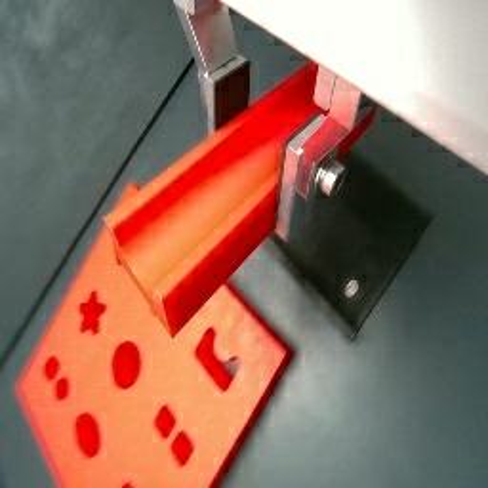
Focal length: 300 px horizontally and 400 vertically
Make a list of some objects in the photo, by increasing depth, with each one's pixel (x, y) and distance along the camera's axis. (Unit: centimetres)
1. black metal plate: [349, 244], 29.4 cm
2. red board with holes: [111, 399], 30.5 cm

